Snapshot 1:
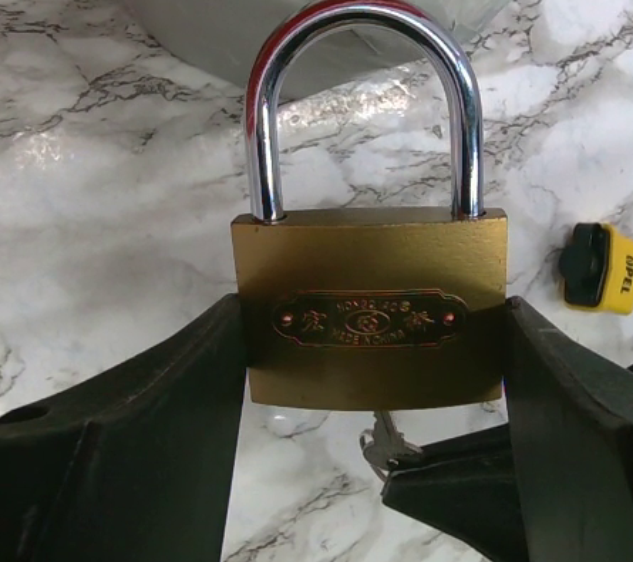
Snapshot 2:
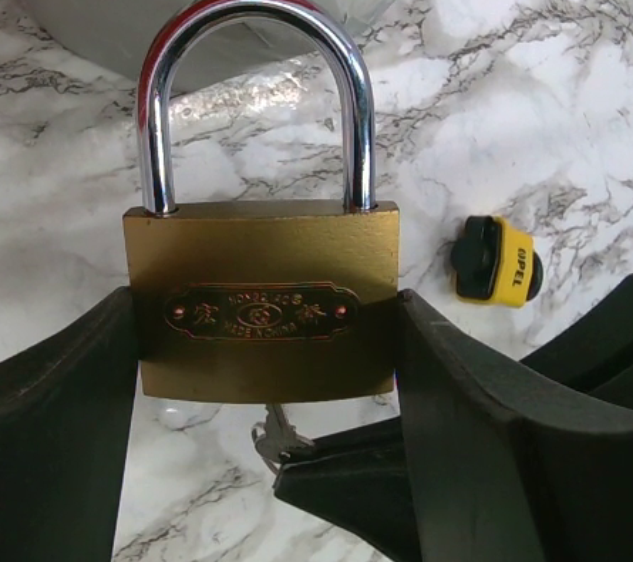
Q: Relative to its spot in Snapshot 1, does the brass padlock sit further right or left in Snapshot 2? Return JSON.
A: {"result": "left"}
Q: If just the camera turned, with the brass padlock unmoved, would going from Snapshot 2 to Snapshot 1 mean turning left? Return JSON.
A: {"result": "yes"}
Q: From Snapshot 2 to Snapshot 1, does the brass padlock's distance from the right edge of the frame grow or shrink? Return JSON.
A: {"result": "shrink"}
